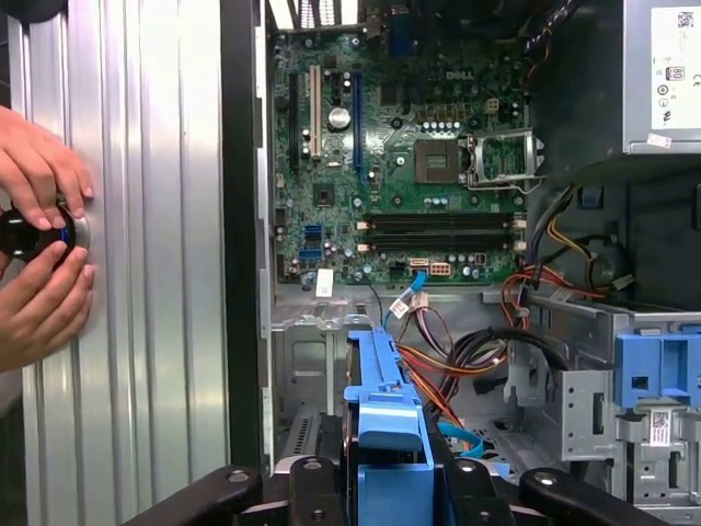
Operator: how about the spot at column 300, row 292, is it farther than 30 cm from the camera
Robot: Yes
Operator: is the spot at column 651, row 423 behind the spot at column 147, row 167 depth-wise
Robot: No
Operator: Give the depth of the spot at column 331, row 287 relative to the camera. Use centimeters. Just the number.
Robot: 36.7
Operator: Guess how far the spot at column 530, row 397 is from the lens. Use centimeters. Just the number.
Robot: 38.9
Operator: What distance separates the spot at column 296, row 390 from the camera (centimeters)? Just the number.
Robot: 44.6
Operator: Give the 3D distance separating the spot at column 530, row 397 and the spot at column 296, row 390. Use centimeters. Just the number.
Robot: 22.6
Operator: how far away is the spot at column 526, row 487 from the camera in this shot
Use centimeters. Just the number.
Robot: 10.6
